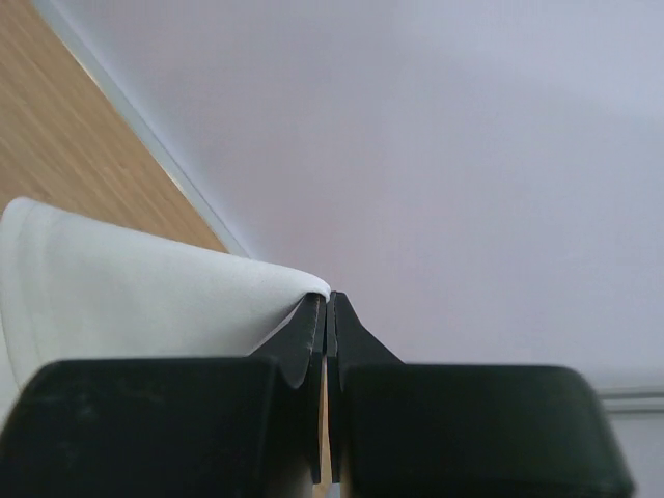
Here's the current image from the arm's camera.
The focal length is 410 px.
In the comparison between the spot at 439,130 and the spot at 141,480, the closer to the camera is the spot at 141,480.
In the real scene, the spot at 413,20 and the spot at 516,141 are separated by 164 mm, point to point.
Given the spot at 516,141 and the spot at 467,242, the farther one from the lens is the spot at 467,242.
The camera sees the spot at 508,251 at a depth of 510 mm.
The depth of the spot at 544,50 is 373 mm.
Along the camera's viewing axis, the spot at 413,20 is 398 mm out.
